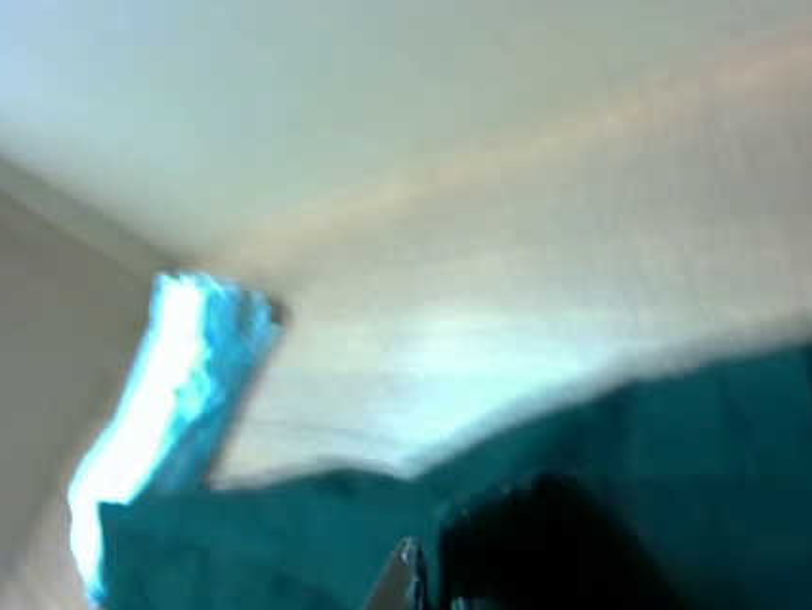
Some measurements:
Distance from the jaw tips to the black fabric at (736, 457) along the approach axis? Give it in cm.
8.7 centimetres
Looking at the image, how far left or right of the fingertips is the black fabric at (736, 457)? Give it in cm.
8.8 centimetres right
